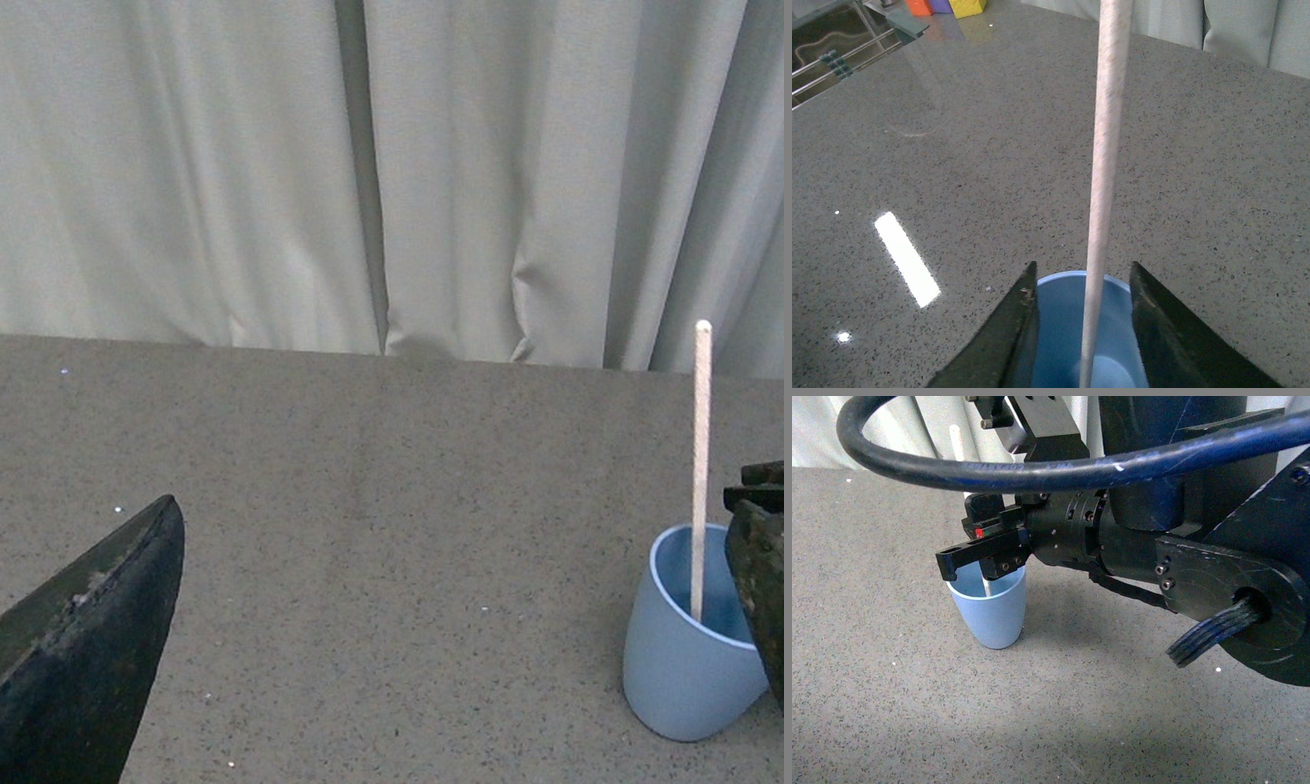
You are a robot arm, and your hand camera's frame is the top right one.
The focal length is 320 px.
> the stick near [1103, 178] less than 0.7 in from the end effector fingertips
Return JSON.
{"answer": false}
